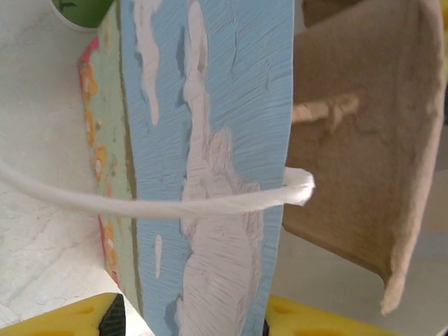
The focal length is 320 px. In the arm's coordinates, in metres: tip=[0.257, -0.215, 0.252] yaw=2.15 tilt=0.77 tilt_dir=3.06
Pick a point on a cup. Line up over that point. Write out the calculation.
Cup: at (82, 4)
Where the gripper would land: (50, 254)
Offset right in the image ≈ 0.007 m
Offset up in the image ≈ 0.213 m
Image right, in the arm's axes = (cos(yaw), sin(yaw)) = (cos(2.15), sin(2.15)) = (-0.547, 0.837)
Image up, in the arm's axes = (-sin(yaw), cos(yaw)) = (-0.837, -0.547)
Move = offset right × image right + offset up × image up = 0.007 × (-0.547, 0.837) + 0.213 × (-0.837, -0.547) = (-0.182, -0.111) m
Goal = tip + move = (0.257, -0.215) + (-0.182, -0.111) = (0.075, -0.326) m
Distance to move = √((-0.182)² + (-0.111)²) = 0.213 m
Lined up before the move (within 0.02 m)? 0.213 ≥ 0.02, so no
